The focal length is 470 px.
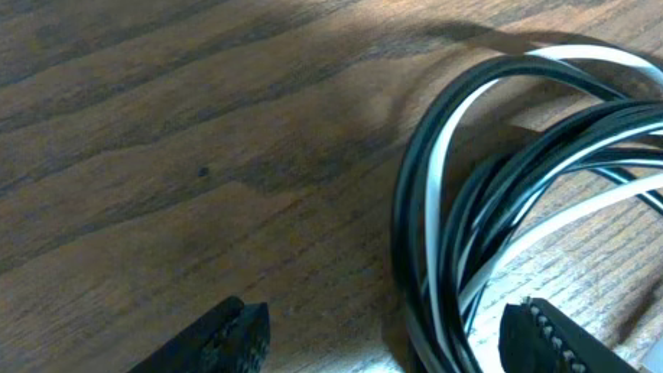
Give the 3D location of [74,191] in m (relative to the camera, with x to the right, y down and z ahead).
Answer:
(-0.055, 0.001, 0.109)

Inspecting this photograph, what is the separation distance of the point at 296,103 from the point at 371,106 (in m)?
0.02

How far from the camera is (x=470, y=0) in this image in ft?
0.36

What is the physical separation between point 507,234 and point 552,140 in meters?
0.02

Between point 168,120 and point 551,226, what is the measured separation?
0.09m

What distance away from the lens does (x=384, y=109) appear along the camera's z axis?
111mm

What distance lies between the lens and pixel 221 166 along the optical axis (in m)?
0.11

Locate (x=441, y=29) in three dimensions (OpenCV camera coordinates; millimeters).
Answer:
(27, -38, 111)

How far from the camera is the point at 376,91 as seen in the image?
0.11 metres

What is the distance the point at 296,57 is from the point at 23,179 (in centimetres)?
6.4

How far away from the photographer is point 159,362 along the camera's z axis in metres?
0.07

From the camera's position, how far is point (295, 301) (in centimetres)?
11.3

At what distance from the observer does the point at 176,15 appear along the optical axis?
0.352ft

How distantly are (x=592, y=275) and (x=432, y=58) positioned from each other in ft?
0.23

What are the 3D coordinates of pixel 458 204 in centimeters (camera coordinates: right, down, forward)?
(2.9, 0.4, 10.3)

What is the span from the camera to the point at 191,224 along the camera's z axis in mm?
111

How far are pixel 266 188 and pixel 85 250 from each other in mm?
41

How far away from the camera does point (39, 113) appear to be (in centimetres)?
10.7
